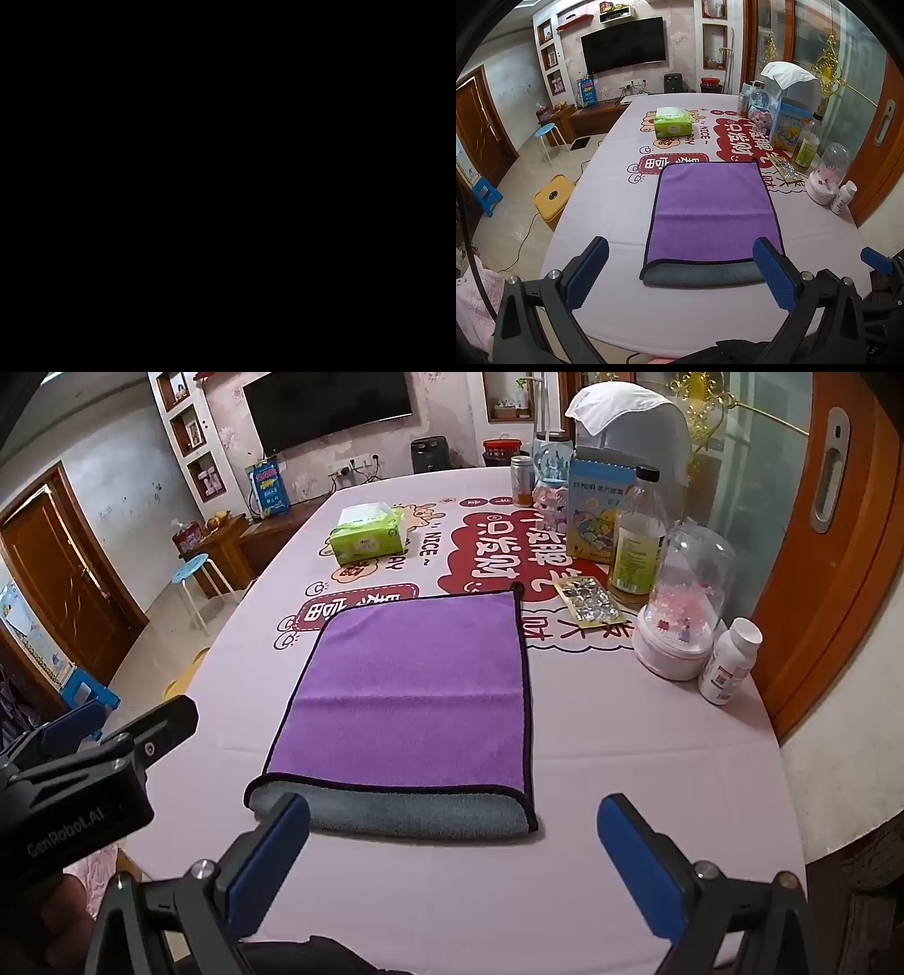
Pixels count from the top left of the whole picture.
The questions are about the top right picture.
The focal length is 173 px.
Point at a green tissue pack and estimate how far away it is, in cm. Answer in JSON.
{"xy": [672, 122], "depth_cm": 56.6}
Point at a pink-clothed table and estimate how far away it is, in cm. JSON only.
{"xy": [612, 212], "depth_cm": 40.4}
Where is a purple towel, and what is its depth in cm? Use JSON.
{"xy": [711, 212], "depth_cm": 38.7}
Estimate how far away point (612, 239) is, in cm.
35.6
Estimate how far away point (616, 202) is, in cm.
42.4
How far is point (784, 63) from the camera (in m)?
0.520
